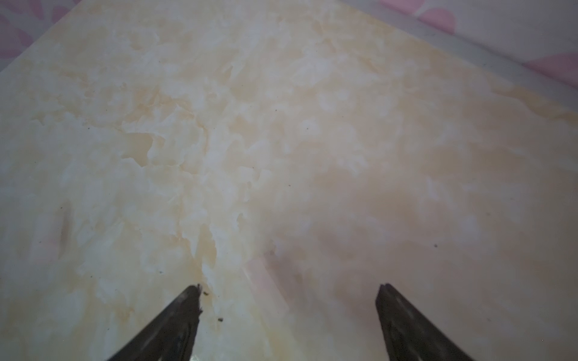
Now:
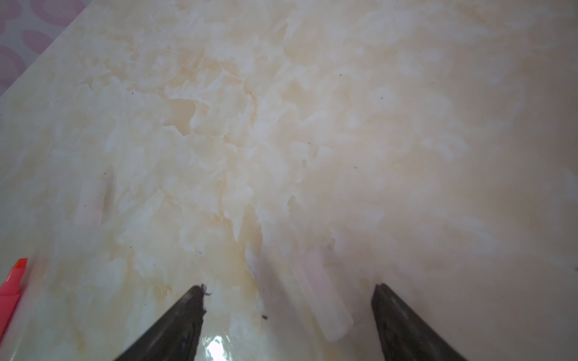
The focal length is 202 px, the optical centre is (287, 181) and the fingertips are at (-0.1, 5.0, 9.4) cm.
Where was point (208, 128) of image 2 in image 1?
[165, 159]
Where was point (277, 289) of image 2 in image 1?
[230, 294]
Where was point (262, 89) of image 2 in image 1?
[212, 123]
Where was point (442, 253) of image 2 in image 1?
[354, 247]
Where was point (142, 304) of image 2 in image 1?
[104, 329]
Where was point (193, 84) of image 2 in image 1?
[149, 118]
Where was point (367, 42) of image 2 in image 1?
[296, 84]
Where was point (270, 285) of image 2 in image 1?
[224, 292]
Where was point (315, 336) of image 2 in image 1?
[262, 328]
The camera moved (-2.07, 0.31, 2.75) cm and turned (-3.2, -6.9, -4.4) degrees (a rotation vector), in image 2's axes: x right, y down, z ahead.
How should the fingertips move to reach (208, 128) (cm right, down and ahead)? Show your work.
Same point in image 1: (165, 159)
Lens distortion: small, but non-square pixels can throw off triangulation
Depth by eye ≈ 15.8 cm
Right of the camera ≈ -6.1 cm
Down from the camera ≈ -3.9 cm
From the fingertips = (right, down, depth) − fingertips = (-6.1, -3.9, 15.8) − (-0.1, 5.0, 9.4) = (-6.0, -8.9, 6.4) cm
Between the fingers? no
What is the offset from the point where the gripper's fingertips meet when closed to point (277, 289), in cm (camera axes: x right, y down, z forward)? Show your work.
Same point in image 1: (230, 294)
Lens distortion: small
With the camera's turn undone = (230, 294) rotated by (3.2, 6.9, 4.4) degrees = (249, 273)
Parallax in x = 249 − 277 = -28 px
Pixels from centre = 249 − 287 = -38 px
Depth = (focal length × move right − pixels from centre × move ahead) ÷ parallax = (202 × (-2.07) − (-38) × 2.75) ÷ (-28) = (-418.14 − (-104.5)) ÷ (-28) = -313.64 ÷ (-28) = 11.2 cm
Right of the camera ≈ -0.6 cm
Down from the camera ≈ 5.6 cm
From the fingertips = (right, down, depth) − fingertips = (-0.6, 5.6, 11.2) − (-0.1, 5.0, 9.4) = (-0.5, 0.6, 1.8) cm
Between the fingers? maybe
